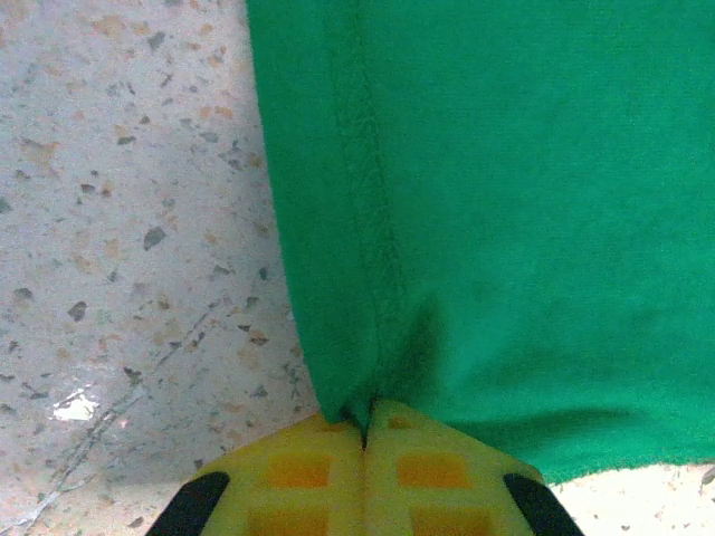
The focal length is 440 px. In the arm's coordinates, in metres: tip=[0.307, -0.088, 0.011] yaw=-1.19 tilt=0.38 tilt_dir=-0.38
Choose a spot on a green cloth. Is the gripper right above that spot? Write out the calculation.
Green cloth: at (493, 168)
Spot straight below the gripper: (362, 425)
Gap right in the image ≈ 0.028 m
Gap up in the image ≈ 0.053 m
Image right, in the arm's axes = (cos(yaw), sin(yaw)) = (cos(-1.19), sin(-1.19)) = (0.372, -0.928)
Image up, in the arm's axes = (-sin(yaw), cos(yaw)) = (0.928, 0.372)
Move = gap right × image right + gap up × image up = 0.028 × (0.372, -0.928) + 0.053 × (0.928, 0.372) = (0.060, -0.006) m
New position = tip + move = (0.307, -0.088) + (0.060, -0.006) = (0.367, -0.094) m
Length of the move = √(0.060² + (-0.006)²) = 0.060 m
Lined up (within 0.02 m)? 0.060 ≥ 0.02, so no
